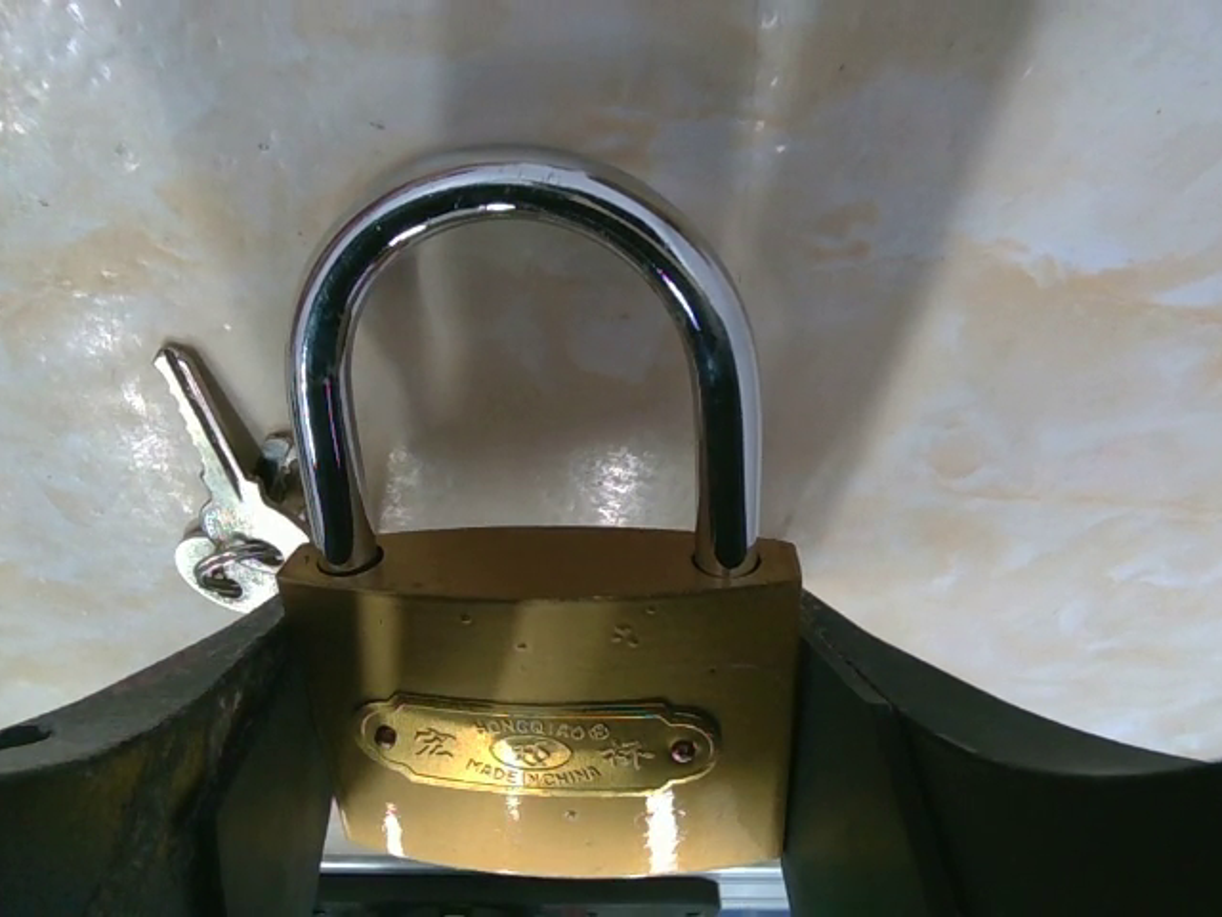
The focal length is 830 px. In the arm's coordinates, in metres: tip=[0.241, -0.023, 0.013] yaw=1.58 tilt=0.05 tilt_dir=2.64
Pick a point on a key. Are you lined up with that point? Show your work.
Key: at (243, 539)
Where the gripper would land: (562, 565)
Error right in the image ≈ -0.055 m
Error up in the image ≈ 0.010 m
Image right, in the arm's axes = (cos(yaw), sin(yaw)) = (cos(1.58), sin(1.58)) = (-0.009, 1.000)
Image up, in the arm's axes = (-sin(yaw), cos(yaw)) = (-1.000, -0.009)
Move = error right × image right + error up × image up = -0.055 × (-0.009, 1.000) + 0.010 × (-1.000, -0.009) = (-0.010, -0.055) m
Goal = tip + move = (0.241, -0.023) + (-0.010, -0.055) = (0.231, -0.078) m
Distance to move = √((-0.010)² + (-0.055)²) = 0.056 m
Lined up (within 0.02 m)? 0.056 ≥ 0.02, so no
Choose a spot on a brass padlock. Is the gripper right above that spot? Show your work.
Brass padlock: at (552, 667)
Where the gripper would land: (562, 565)
Error right in the image ≈ -0.001 m
Error up in the image ≈ 0.031 m (measured parallel to the ground, though from here the point appears below the landing spot)
Image right, in the arm's axes = (cos(yaw), sin(yaw)) = (cos(1.58), sin(1.58)) = (-0.009, 1.000)
Image up, in the arm's axes = (-sin(yaw), cos(yaw)) = (-1.000, -0.009)
Move = error right × image right + error up × image up = -0.001 × (-0.009, 1.000) + 0.031 × (-1.000, -0.009) = (-0.031, -0.001) m
Goal = tip + move = (0.241, -0.023) + (-0.031, -0.001) = (0.210, -0.024) m
Distance to move = √((-0.031)² + (-0.001)²) = 0.031 m
Lined up (within 0.02 m)? 0.031 ≥ 0.02, so no
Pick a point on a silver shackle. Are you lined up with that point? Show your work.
Silver shackle: at (541, 186)
Where the gripper would land: (562, 565)
Error right in the image ≈ -0.001 m
Error up in the image ≈ 0.078 m
Image right, in the arm's axes = (cos(yaw), sin(yaw)) = (cos(1.58), sin(1.58)) = (-0.009, 1.000)
Image up, in the arm's axes = (-sin(yaw), cos(yaw)) = (-1.000, -0.009)
Move = error right × image right + error up × image up = -0.001 × (-0.009, 1.000) + 0.078 × (-1.000, -0.009) = (-0.078, -0.002) m
Goal = tip + move = (0.241, -0.023) + (-0.078, -0.002) = (0.163, -0.025) m
Distance to move = √((-0.078)² + (-0.002)²) = 0.078 m
Lined up (within 0.02 m)? 0.078 ≥ 0.02, so no
